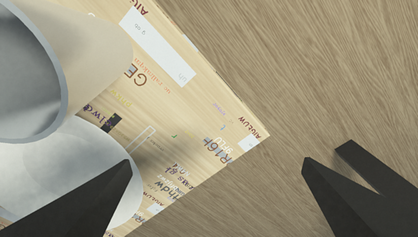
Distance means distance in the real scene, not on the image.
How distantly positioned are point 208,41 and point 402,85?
44.15 inches

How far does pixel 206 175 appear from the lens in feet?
0.788

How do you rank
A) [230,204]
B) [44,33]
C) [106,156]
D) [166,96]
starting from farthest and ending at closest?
[230,204], [106,156], [166,96], [44,33]

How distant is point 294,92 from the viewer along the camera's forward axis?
1023mm

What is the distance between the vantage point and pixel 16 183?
0.748ft

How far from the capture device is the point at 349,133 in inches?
45.15

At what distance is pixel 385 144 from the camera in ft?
3.905

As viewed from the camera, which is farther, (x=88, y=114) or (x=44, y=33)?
(x=88, y=114)

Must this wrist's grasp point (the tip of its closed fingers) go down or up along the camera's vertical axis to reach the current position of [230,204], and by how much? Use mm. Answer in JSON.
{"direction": "down", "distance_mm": 659}

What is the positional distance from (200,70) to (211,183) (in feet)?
4.147

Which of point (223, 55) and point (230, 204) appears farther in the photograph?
point (230, 204)

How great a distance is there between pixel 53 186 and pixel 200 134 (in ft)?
0.695

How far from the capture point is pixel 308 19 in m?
0.865

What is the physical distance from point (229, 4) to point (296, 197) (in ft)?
4.635

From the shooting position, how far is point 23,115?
4.05 inches

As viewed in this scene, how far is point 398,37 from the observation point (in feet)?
2.967

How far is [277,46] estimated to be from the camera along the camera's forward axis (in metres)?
0.915

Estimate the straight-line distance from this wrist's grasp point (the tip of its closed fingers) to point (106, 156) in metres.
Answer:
0.174

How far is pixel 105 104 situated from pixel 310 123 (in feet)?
3.898

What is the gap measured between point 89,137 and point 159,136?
77 millimetres

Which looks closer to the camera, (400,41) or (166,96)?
(166,96)

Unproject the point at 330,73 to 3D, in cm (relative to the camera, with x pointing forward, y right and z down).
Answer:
(97.9, 66.6, -24.7)

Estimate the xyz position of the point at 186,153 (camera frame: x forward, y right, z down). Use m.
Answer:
(0.224, -0.029, 0.044)

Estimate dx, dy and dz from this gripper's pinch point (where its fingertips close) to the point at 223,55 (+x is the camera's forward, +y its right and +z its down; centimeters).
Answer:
(82.7, 7.2, -35.6)

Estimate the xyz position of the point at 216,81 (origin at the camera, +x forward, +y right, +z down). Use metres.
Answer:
(0.184, 0.008, -0.038)

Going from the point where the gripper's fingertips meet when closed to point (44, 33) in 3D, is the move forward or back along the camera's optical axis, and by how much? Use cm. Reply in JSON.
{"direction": "back", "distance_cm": 3.5}

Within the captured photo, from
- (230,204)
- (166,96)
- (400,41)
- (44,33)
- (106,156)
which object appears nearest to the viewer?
(44,33)
